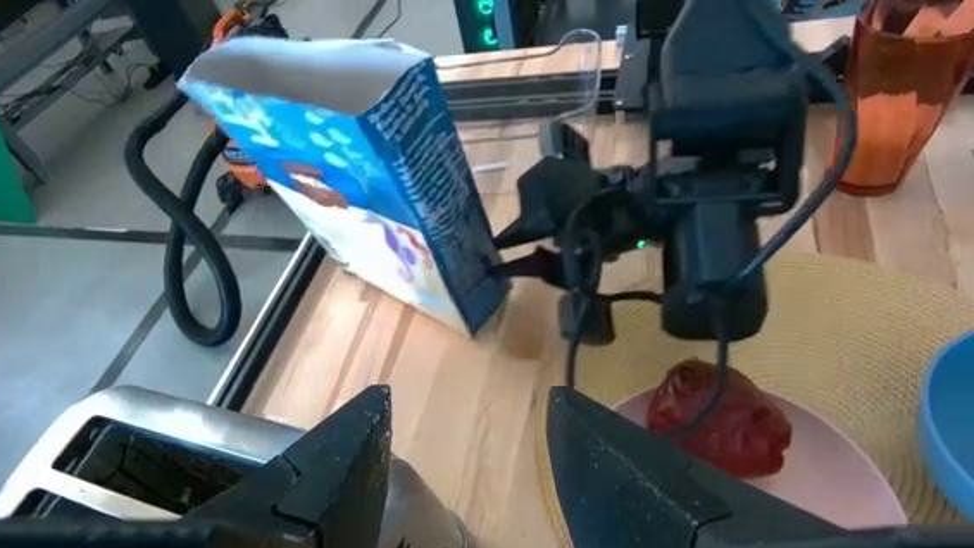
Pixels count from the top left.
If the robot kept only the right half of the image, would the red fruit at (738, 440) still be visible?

yes

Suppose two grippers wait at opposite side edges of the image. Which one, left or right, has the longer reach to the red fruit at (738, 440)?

left

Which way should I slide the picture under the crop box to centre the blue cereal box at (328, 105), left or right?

right

